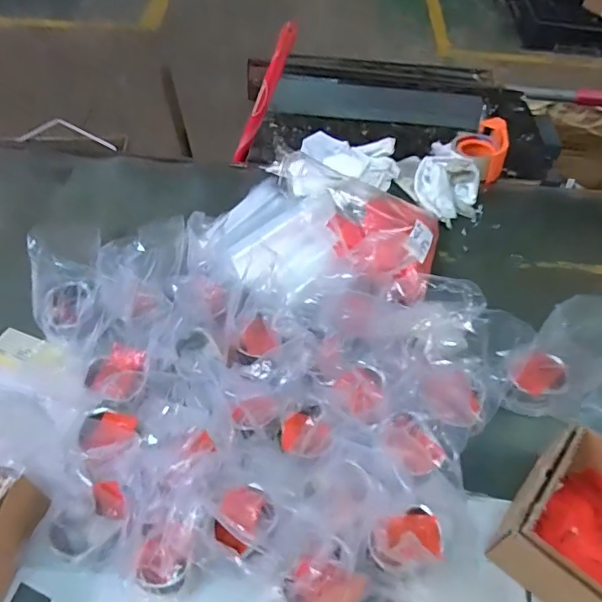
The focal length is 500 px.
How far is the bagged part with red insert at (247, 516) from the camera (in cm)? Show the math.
Endpoints: (245, 485), (245, 558)
Real size ≈ 7.1 cm
Size in pixels = 558 − 485 = 73 px
Distance from the camera = focal length × real size / size in pixels = 500 × 7.1 / 73 = 48.6 cm
